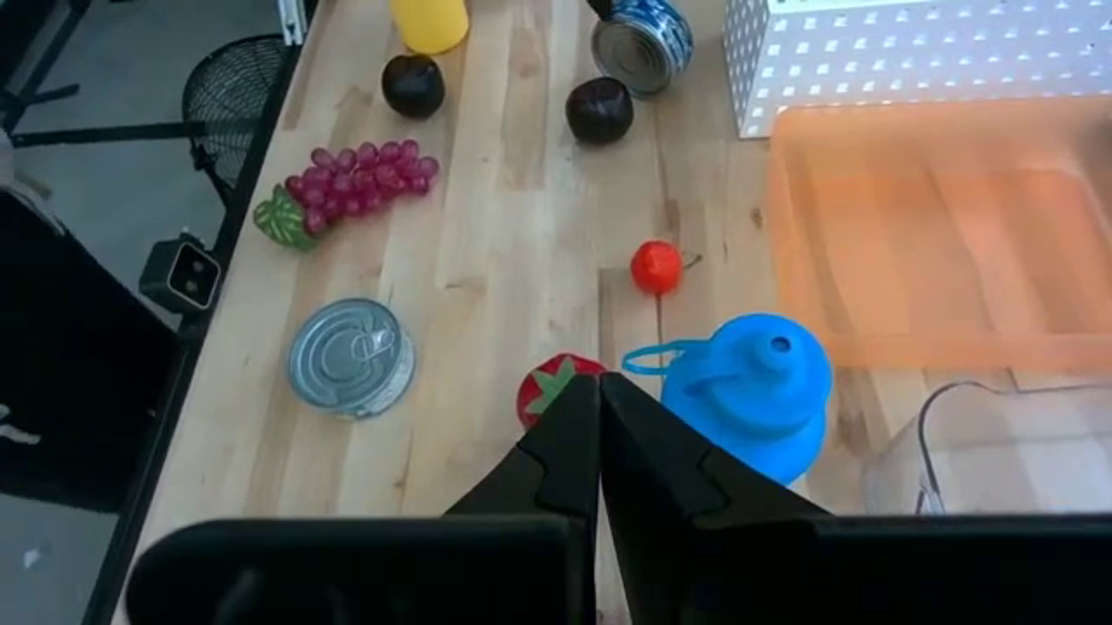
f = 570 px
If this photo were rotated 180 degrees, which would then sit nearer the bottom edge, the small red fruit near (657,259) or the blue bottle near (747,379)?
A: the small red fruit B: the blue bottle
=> A
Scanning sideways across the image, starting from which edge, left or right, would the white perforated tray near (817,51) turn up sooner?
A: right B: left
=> A
